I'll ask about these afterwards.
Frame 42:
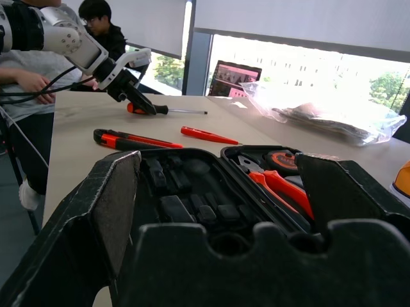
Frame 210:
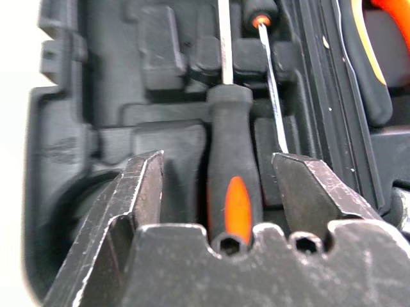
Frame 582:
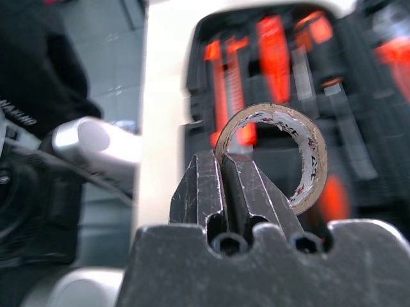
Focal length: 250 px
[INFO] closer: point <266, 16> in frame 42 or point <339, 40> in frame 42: point <339, 40> in frame 42
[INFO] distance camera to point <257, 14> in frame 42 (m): 0.911
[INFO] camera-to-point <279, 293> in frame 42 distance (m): 0.041
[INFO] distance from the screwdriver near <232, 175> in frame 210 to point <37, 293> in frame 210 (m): 0.094
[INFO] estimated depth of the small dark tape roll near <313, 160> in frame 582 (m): 0.099
